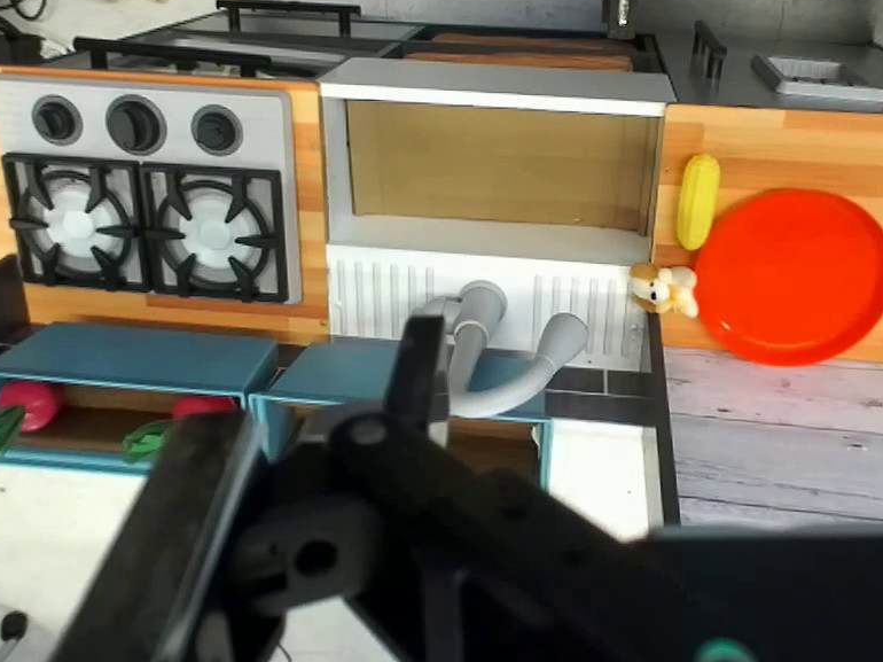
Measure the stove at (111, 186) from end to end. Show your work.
Actual size ≈ 30.0 cm
Opposite edges: (6, 181), (295, 197)
Apparent size = √((295 - 6)² + (197 - 181)²) = 289 px
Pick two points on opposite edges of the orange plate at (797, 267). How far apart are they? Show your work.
Actual size ≈ 16.5 cm
Opposite edges: (795, 189), (795, 365)
Apparent size = 365 - 189 = 176 px
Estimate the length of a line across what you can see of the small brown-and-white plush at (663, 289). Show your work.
Actual size ≈ 6.3 cm
Opposite edges: (628, 286), (693, 292)
Apparent size = √((693 - 628)² + (292 - 286)²) = 65 px
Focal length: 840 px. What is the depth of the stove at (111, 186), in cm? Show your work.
Distance from the camera = focal length · actual size / apparent size = 840 · 30.0 / 289 = 87.2 cm
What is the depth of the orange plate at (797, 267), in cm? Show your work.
Distance from the camera = focal length · actual size / apparent size = 840 · 16.5 / 176 = 78.8 cm
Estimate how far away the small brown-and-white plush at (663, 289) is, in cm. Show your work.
Distance from the camera = focal length · actual size / apparent size = 840 · 6.3 / 65 = 81.4 cm
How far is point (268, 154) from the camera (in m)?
0.847
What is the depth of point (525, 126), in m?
0.882
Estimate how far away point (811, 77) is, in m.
0.914
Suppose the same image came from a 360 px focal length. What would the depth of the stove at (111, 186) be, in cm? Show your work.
Distance from the camera = focal length · actual size / apparent size = 360 · 30.0 / 289 = 37.4 cm
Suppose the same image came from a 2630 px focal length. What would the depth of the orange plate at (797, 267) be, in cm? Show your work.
Distance from the camera = focal length · actual size / apparent size = 2630 · 16.5 / 176 = 246.6 cm
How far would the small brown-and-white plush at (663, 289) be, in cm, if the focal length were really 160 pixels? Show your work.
Distance from the camera = focal length · actual size / apparent size = 160 · 6.3 / 65 = 15.5 cm
